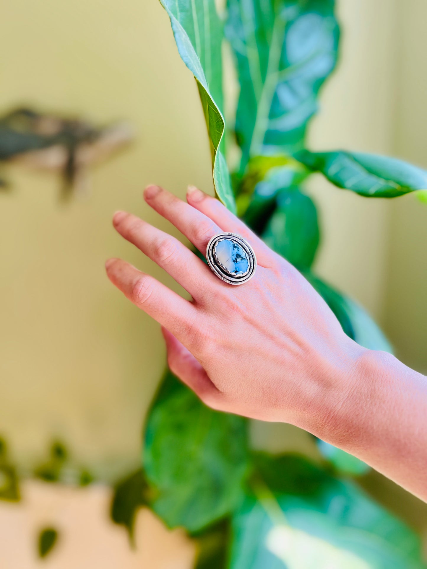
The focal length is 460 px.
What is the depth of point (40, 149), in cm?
30.3
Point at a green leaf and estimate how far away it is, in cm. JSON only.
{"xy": [193, 459], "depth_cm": 32.2}
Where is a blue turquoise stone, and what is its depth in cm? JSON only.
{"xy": [232, 257], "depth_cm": 23.1}
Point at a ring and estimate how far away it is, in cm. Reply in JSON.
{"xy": [231, 258], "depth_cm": 23.1}
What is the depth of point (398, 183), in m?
0.235
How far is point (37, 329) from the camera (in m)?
0.322
